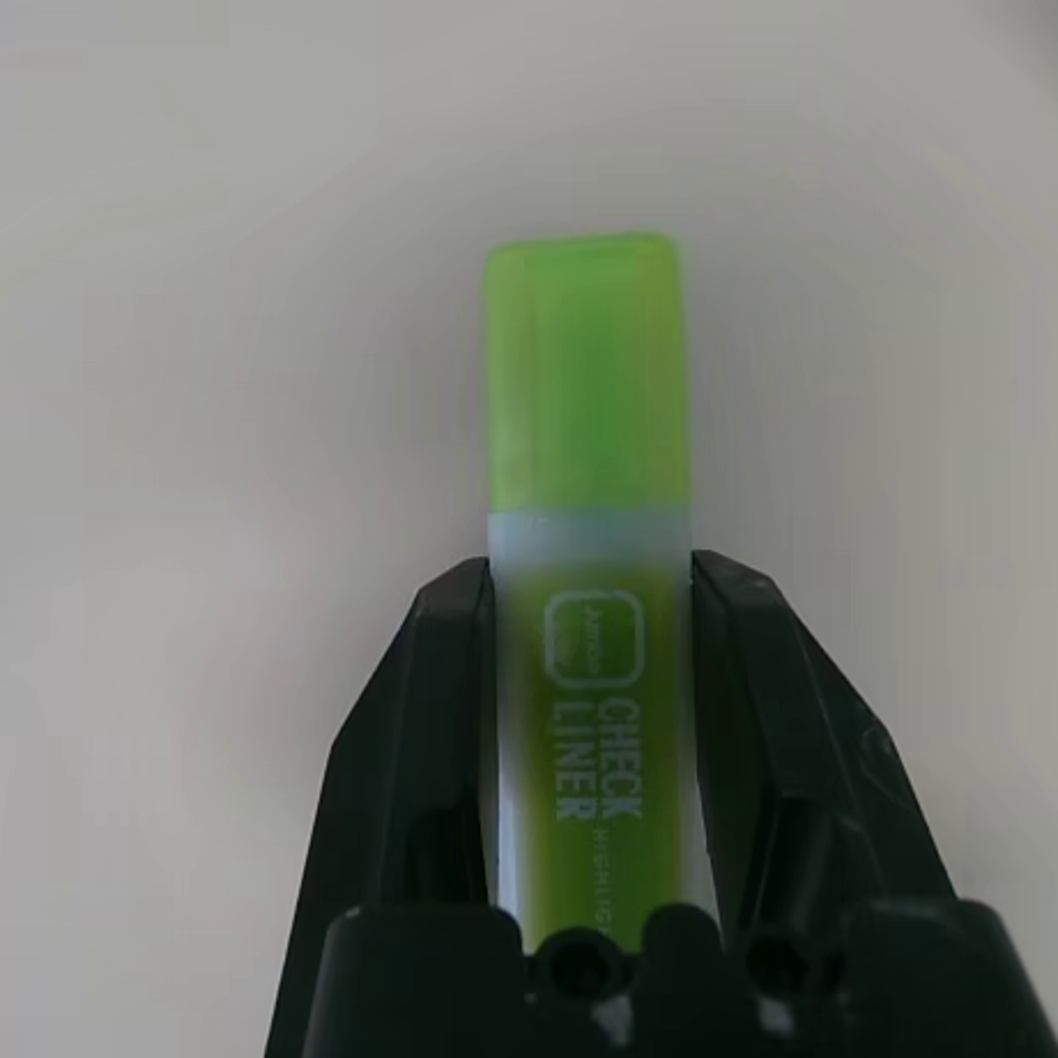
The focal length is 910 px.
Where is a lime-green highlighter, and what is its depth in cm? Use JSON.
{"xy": [587, 373], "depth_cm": 11.4}
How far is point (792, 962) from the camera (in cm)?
6.4
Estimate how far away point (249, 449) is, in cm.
15.5
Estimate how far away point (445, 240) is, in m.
0.15
